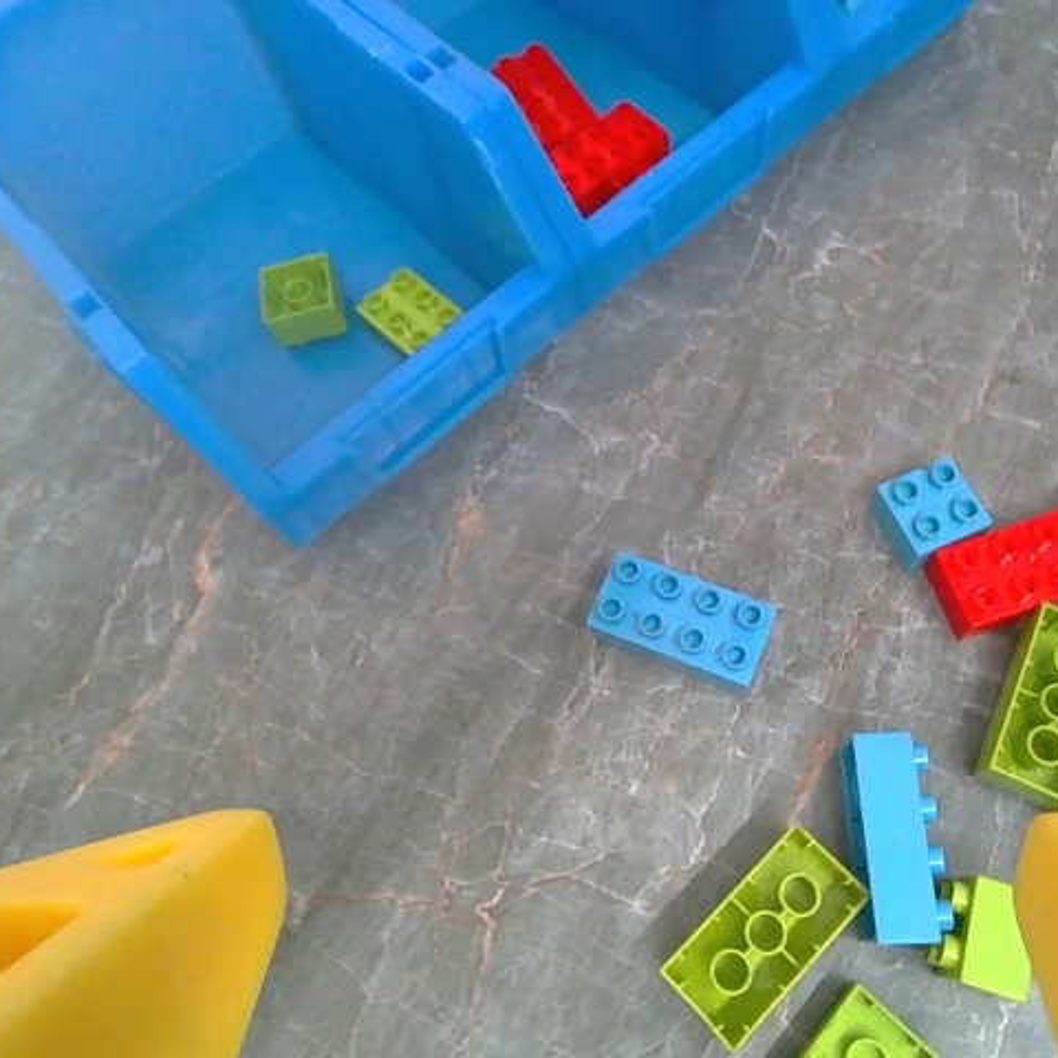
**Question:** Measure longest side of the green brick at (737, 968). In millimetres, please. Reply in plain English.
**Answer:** Around 65 mm, longest side.

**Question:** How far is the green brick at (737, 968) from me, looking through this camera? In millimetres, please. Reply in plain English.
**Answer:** Roughly 273 mm from the viewpoint.

